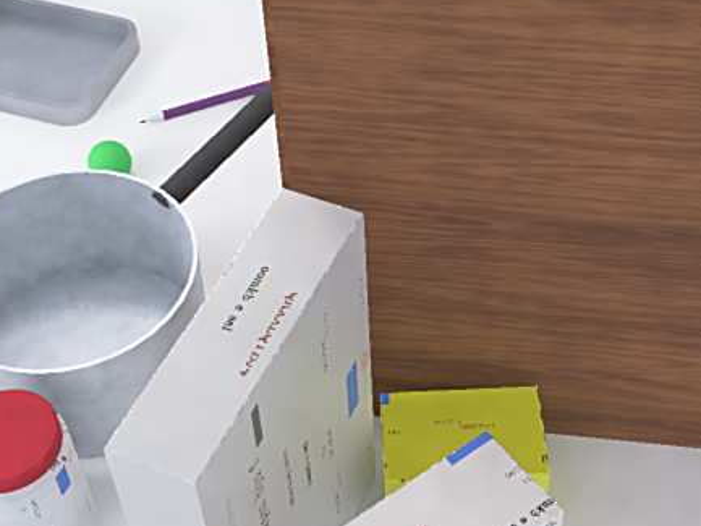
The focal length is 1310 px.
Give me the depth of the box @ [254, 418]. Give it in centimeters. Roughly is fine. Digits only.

69

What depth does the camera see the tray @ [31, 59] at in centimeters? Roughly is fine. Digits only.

131

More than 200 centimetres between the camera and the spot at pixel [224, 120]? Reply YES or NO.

NO.

